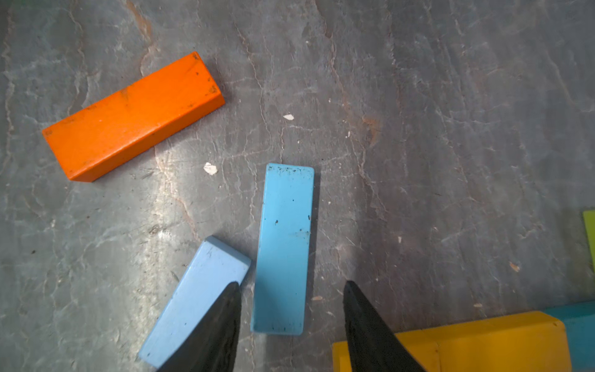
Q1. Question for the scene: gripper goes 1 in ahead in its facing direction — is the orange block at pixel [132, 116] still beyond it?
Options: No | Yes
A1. Yes

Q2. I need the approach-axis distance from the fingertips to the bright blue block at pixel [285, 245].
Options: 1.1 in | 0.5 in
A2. 1.1 in

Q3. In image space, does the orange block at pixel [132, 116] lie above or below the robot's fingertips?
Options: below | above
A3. above

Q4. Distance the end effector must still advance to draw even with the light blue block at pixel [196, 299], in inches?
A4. 0.3 in.

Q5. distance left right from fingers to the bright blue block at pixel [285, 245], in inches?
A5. 0.2 in left.

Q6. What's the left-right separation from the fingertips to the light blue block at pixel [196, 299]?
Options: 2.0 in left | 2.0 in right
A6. 2.0 in left

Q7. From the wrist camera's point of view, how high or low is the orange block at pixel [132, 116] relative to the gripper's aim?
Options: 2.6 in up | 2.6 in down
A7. 2.6 in up

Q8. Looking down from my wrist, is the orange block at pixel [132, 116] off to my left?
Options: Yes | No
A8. Yes

